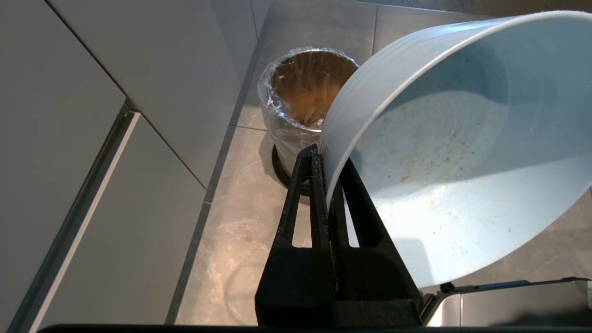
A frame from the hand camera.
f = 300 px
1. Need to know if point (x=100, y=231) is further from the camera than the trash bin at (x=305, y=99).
No.
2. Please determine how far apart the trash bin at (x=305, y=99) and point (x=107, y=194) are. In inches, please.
Estimated: 19.0in.
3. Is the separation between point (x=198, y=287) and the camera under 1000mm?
Yes.
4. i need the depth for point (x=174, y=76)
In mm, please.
Maybe 472mm.
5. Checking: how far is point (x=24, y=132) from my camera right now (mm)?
Maybe 256mm.
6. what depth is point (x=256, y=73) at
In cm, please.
95.2cm or so.
